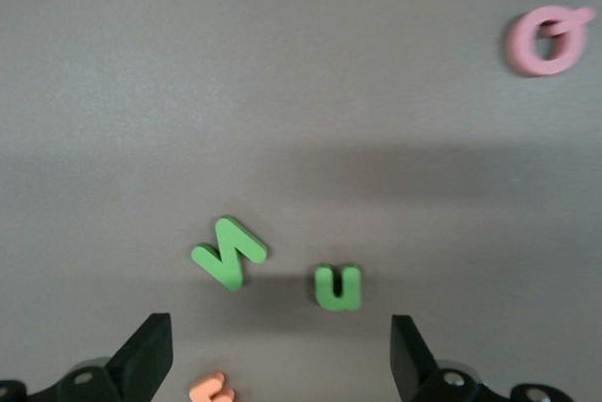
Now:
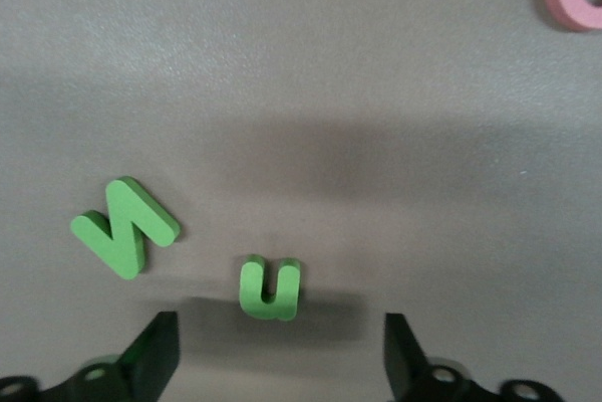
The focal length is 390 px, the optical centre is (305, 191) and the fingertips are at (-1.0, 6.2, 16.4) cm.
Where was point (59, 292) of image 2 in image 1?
[183, 306]
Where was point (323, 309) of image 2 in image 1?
[379, 298]
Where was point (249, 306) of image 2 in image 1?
[324, 301]
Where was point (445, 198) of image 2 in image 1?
[459, 204]
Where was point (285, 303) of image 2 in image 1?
[351, 297]
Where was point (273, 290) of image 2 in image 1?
[341, 288]
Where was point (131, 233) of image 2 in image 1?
[235, 256]
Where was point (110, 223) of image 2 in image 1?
[219, 250]
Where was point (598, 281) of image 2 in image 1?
[587, 256]
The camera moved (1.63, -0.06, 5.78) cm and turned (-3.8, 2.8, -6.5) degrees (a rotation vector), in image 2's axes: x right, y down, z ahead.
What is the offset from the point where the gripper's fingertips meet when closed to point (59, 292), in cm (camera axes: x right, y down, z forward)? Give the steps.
Match in image 1: (183, 306)
Lens distortion: small
With the camera's turn undone = (183, 306) rotated by (3.8, -2.8, 6.5) degrees = (153, 265)
Shift in x = 153 - 59 = 94 px
Pixels from centre = 153 - 305 = -152 px
Depth = (focal length · move right - pixels from centre · move ahead) / shift = (390 · 1.63 - (-152) · 5.78) / 94 = (635.7 - (-878.56)) / 94 = 1514.26 / 94 = 16.1 cm
Right of the camera = (x - centre x) · depth / focal length = (59 - 305) · 16.1 / 390 = -10.2 cm
Down from the camera = (y - centre y) · depth / focal length = (292 - 191) · 16.1 / 390 = 4.2 cm
Offset = (right, down, depth) - fingertips = (-10.2, 4.2, 16.1) - (-1.0, 6.2, 16.4) = (-9.2, -2.0, -0.3) cm
Would the fingertips close on that exact spot? no
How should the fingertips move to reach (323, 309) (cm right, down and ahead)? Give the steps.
Match in image 1: (379, 298)
Lens distortion: small
With the camera's turn undone = (379, 298) rotated by (3.8, -2.8, 6.5) degrees = (348, 276)
Shift in y = 276 - 309 = -33 px
Pixels from centre = 276 - 191 = 85 px
Depth = (focal length · move down - pixels from centre · move ahead) / shift = (390 · (-0.06) - 85 · 5.78) / (-33) = (-23.4 - 491.3) / (-33) = -514.7 / (-33) = 15.6 cm
Right of the camera = (x - centre x) · depth / focal length = (323 - 305) · 15.6 / 390 = 0.7 cm
Down from the camera = (y - centre y) · depth / focal length = (309 - 191) · 15.6 / 390 = 4.7 cm
Offset = (right, down, depth) - fingertips = (0.7, 4.7, 15.6) - (-1.0, 6.2, 16.4) = (1.7, -1.5, -0.8) cm
Would the fingertips close on that exact spot? maybe
